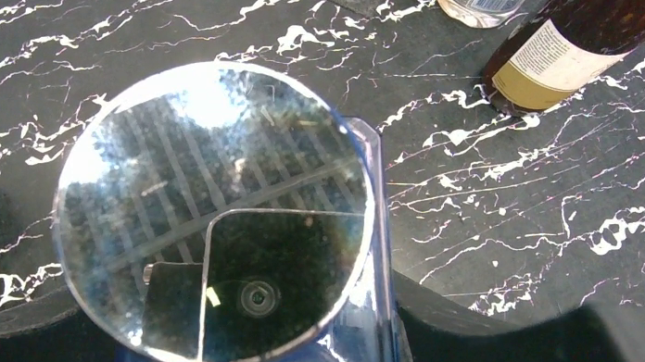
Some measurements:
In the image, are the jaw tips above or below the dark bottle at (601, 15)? below
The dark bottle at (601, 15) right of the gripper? yes
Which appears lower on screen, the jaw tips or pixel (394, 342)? pixel (394, 342)
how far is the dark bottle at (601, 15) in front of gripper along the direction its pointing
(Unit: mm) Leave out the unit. 180
